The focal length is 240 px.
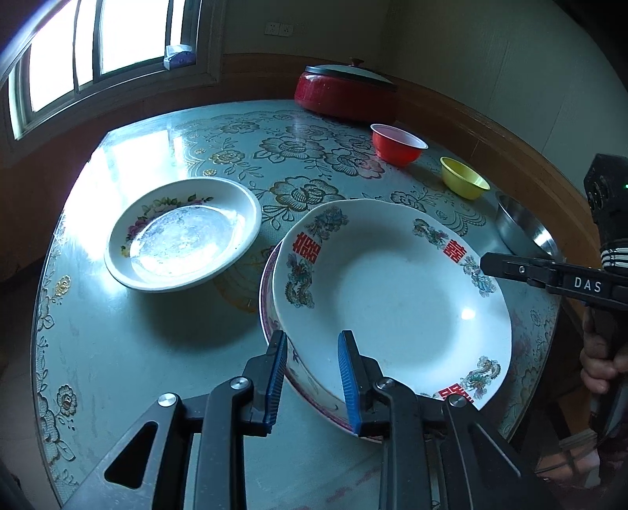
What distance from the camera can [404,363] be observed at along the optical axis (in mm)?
150

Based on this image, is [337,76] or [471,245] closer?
[471,245]

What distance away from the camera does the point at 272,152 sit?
0.355 meters

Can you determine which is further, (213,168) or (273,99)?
(273,99)

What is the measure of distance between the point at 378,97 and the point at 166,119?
22.87 inches

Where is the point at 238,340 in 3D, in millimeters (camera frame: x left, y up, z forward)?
(51, -46, 156)

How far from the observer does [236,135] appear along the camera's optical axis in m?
0.395

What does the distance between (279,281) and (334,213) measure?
81 mm

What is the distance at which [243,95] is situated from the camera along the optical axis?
103.5 centimetres

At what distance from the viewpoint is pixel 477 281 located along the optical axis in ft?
0.590

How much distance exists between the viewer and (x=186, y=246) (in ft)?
0.624

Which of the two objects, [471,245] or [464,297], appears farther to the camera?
[471,245]

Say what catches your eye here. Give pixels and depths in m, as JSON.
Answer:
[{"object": "dragon-pattern plate", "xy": [393, 290], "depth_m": 0.187}, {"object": "pink-rimmed plate", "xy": [271, 310], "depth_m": 0.125}]

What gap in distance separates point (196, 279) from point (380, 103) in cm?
66.0

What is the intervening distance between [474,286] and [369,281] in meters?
0.100

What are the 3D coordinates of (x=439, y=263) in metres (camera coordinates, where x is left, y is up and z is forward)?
(-0.116, 0.009, 0.201)

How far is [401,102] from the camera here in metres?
1.271

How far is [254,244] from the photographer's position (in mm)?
216
